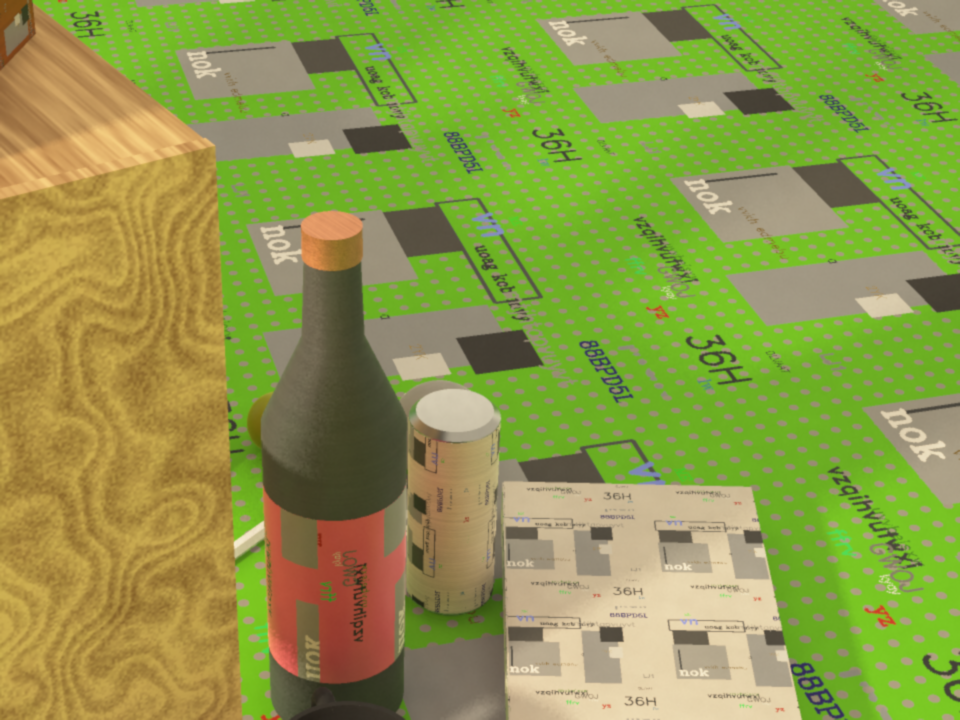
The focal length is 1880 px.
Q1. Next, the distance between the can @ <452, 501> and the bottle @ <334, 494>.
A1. Close to 14.3 centimeters.

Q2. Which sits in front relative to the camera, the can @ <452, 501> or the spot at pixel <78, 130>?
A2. That's the spot at pixel <78, 130>.

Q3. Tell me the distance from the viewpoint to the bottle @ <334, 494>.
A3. About 95.6 centimeters from the camera.

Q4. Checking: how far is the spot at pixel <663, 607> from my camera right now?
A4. I'd say 110.7 centimeters.

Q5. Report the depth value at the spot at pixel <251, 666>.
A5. 109.3 centimeters or so.

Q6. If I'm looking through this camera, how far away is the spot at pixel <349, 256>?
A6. 91.3 centimeters.

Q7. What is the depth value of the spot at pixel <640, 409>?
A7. The camera is 133.5 centimeters from the spot at pixel <640, 409>.

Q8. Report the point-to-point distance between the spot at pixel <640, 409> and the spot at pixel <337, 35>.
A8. Just about 71.8 centimeters.

